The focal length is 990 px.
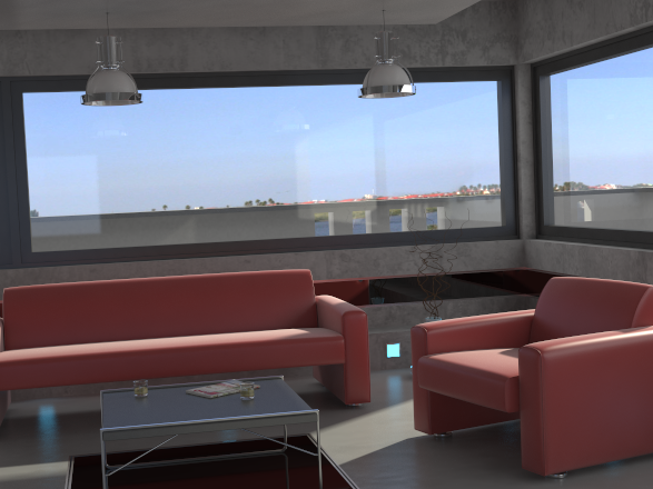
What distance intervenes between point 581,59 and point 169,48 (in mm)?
3201

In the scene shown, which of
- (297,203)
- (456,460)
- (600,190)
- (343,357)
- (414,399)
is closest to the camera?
(456,460)

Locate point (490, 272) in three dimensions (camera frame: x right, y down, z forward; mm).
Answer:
(1395, 243, 8477)

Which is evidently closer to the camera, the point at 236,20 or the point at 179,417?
the point at 179,417

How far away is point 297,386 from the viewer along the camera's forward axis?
293 inches

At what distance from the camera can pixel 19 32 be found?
296 inches

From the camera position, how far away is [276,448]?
5.67m

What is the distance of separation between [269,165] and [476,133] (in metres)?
1.83

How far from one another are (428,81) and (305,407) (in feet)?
14.1

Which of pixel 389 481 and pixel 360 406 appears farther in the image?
pixel 360 406

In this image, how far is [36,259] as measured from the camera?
7721 millimetres

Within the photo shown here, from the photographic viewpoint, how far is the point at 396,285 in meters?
8.29

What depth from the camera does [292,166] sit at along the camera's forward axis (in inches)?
323

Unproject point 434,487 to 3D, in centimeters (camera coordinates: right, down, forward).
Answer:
(53, 119, 482)

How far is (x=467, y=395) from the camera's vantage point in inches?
203

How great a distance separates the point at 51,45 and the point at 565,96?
410 cm

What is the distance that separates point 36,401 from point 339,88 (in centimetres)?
350

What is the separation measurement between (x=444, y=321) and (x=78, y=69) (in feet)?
12.1

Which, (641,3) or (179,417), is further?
(641,3)

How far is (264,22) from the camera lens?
6.80 metres

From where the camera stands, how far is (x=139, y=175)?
7924mm

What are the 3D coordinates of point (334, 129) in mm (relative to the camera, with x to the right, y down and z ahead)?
(63, -963, 8264)

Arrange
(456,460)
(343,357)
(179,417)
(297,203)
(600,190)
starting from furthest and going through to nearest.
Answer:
(297,203)
(600,190)
(343,357)
(456,460)
(179,417)
